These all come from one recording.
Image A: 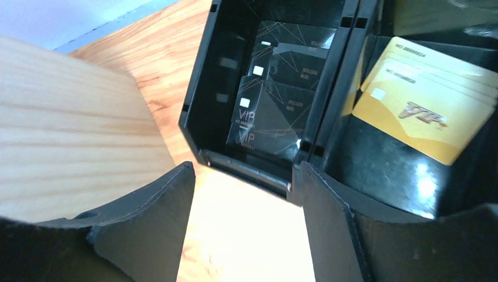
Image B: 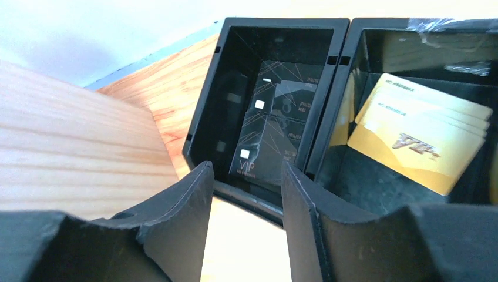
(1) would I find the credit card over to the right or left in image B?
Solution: right
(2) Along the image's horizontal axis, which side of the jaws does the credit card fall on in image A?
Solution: right
